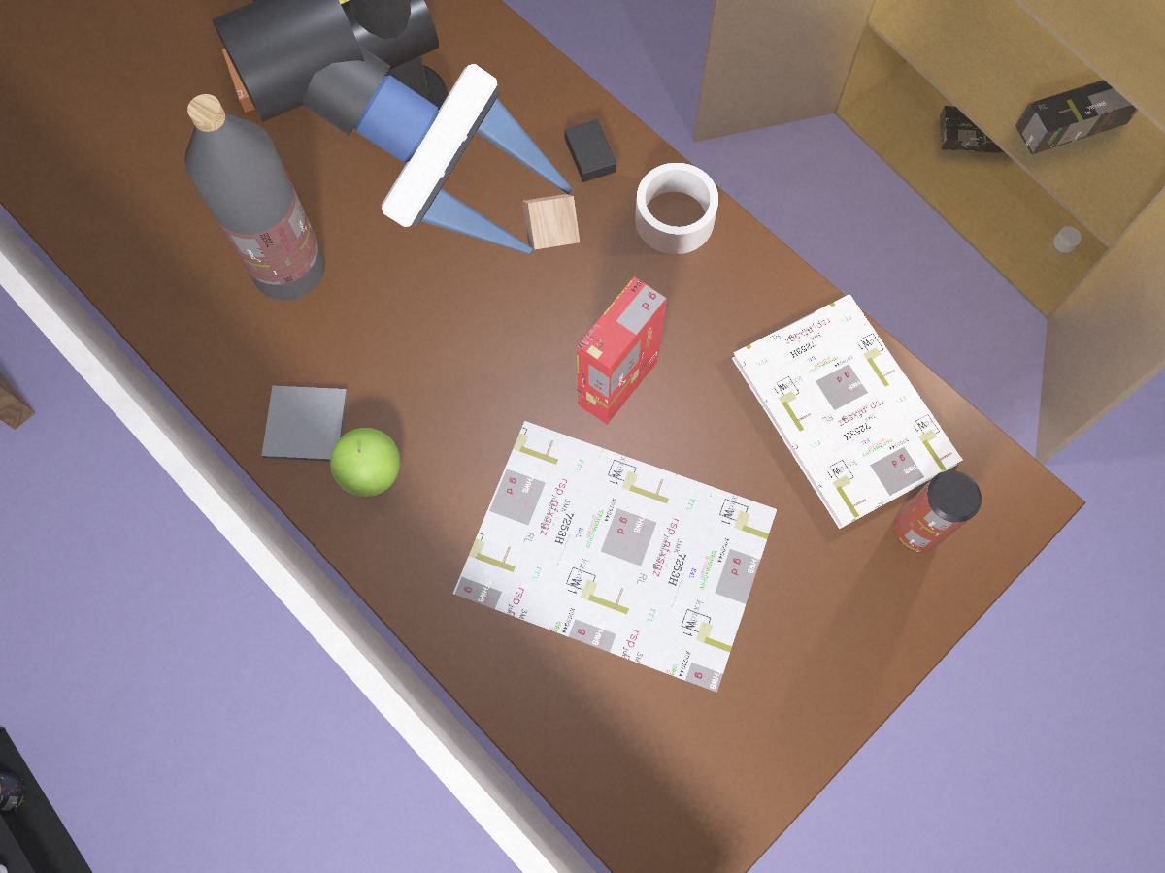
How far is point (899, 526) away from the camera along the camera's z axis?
1197mm

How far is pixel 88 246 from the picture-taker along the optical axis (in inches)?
52.75

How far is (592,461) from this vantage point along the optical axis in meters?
1.249

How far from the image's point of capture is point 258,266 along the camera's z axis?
1.237 meters

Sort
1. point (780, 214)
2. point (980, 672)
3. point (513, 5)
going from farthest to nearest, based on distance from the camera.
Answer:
point (513, 5)
point (780, 214)
point (980, 672)

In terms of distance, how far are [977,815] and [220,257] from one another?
1.602 metres

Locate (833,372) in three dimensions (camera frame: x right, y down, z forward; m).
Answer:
(0.283, -0.072, 1.266)

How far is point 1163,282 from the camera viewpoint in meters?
1.793

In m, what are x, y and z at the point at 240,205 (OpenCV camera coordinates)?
(-0.341, -0.230, 1.116)

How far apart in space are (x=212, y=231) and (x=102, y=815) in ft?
4.018

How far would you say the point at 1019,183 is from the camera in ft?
7.995

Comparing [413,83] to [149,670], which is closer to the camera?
[413,83]

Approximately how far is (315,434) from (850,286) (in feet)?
4.741

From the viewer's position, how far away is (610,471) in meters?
1.244

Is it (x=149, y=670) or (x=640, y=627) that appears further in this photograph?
(x=149, y=670)

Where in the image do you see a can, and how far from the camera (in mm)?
(938, 511), 1092 mm

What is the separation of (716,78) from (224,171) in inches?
56.30

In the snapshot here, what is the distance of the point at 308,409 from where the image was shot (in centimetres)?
126.2
